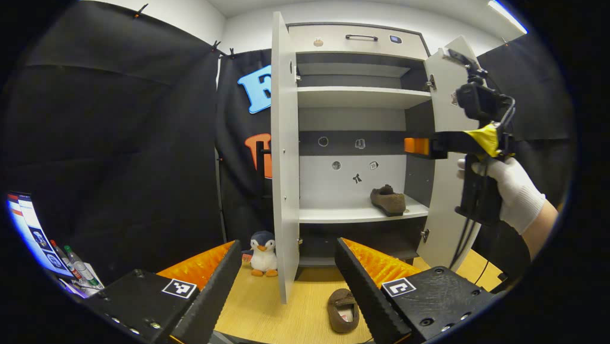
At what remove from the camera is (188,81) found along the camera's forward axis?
759mm

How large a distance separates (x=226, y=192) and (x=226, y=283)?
1.175 meters

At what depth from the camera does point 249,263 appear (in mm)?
759

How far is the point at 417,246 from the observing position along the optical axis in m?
0.587

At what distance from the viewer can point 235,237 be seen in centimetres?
122.8

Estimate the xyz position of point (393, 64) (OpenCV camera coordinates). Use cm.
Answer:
(33.4, -43.4, 53.8)

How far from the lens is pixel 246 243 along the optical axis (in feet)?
4.051

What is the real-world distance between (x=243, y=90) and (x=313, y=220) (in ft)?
3.268

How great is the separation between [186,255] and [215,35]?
2.028 m

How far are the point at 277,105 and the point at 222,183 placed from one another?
3.389 ft

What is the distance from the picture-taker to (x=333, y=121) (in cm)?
80.0

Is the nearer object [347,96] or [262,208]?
[347,96]

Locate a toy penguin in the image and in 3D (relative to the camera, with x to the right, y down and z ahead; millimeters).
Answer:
(264, 246), at (-167, 358, 736)

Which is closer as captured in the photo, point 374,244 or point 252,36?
point 374,244

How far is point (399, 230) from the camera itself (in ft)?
2.580

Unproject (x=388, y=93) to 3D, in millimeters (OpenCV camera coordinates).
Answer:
(269, -274, 517)

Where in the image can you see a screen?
(31, 231)

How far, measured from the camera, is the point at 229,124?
108.4cm

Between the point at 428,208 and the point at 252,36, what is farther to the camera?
the point at 252,36
